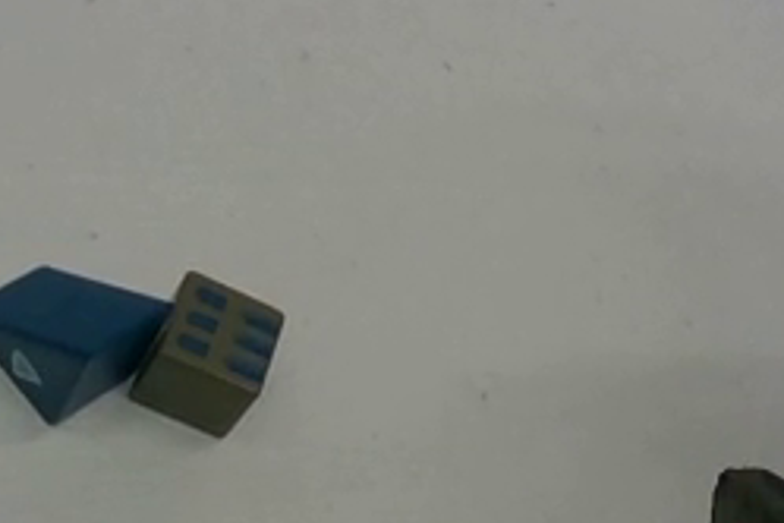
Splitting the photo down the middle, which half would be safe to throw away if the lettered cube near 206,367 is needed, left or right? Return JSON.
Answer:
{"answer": "right"}
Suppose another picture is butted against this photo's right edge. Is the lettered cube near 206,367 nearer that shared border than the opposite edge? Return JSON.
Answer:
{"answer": "no"}
